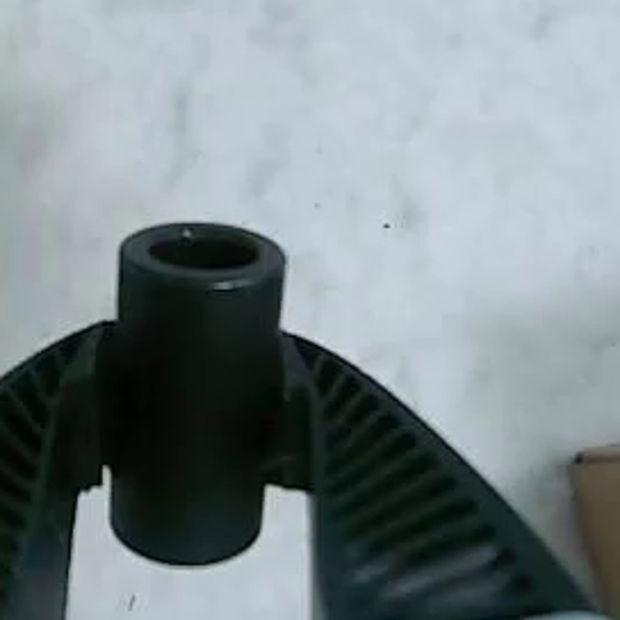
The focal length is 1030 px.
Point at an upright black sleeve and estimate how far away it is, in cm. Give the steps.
Location: (197, 418)
Opposite edges: (193, 224), (193, 564)
Apparent size = 564 − 224 = 340 px
Actual size ≈ 4.2 cm
Distance = focal length × actual size / apparent size = 1030 × 4.2 / 340 = 12.7 cm
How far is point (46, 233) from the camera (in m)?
0.192
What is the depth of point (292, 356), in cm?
12.7
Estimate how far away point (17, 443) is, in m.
0.108
